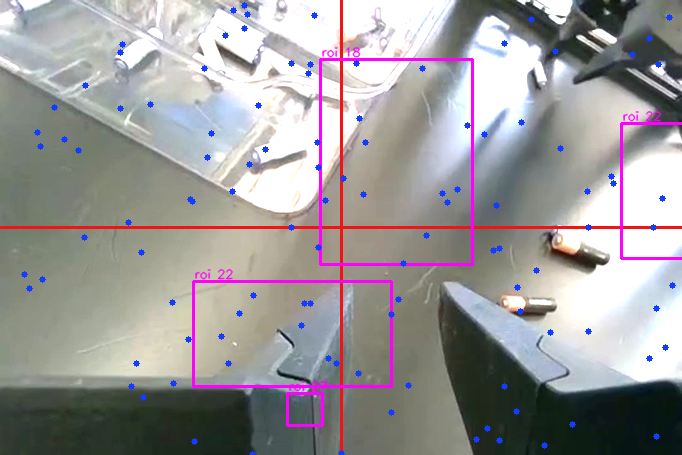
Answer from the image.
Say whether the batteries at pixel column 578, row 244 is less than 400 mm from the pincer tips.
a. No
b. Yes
b

